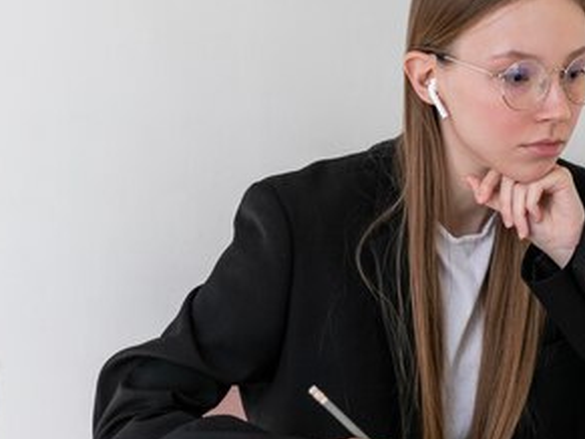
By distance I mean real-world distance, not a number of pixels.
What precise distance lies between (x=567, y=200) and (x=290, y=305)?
42 cm

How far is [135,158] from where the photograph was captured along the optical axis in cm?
231

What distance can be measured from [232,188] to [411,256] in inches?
15.2

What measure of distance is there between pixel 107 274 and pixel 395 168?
1.52 feet

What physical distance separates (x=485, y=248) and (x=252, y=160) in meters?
0.41

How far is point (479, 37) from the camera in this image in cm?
202

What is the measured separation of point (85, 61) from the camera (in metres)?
2.26

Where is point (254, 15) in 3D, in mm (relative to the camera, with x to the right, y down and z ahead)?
(-57, -305, 2340)

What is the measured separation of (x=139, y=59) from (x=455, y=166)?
495 mm

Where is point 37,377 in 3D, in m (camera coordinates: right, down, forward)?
(-0.37, 0.23, 2.32)

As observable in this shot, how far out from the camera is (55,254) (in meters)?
2.28

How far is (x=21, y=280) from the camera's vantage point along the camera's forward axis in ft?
7.46

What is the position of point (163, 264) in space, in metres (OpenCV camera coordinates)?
(-0.19, 0.07, 2.35)

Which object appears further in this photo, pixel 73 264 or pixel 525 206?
pixel 73 264

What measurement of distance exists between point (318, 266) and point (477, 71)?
1.12ft

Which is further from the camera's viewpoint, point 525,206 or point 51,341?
point 51,341

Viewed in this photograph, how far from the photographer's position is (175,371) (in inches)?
78.7

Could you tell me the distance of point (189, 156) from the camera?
233 centimetres

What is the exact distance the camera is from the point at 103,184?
2.29 m

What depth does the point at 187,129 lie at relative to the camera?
7.63 feet
